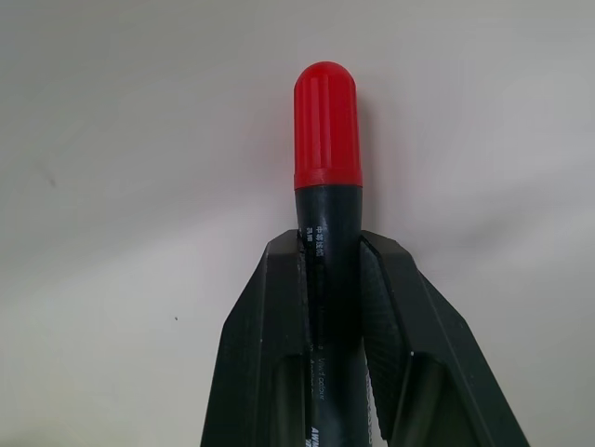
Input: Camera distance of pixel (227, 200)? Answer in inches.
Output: Roughly 4.2 inches.
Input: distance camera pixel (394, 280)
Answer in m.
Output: Roughly 0.070 meters.
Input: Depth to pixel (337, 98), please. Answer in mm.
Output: Roughly 92 millimeters.
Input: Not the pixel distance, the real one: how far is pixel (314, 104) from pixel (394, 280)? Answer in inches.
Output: Roughly 1.9 inches.
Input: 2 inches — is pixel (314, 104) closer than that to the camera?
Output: No.
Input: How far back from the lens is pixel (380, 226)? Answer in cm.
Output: Roughly 10.8 centimeters.
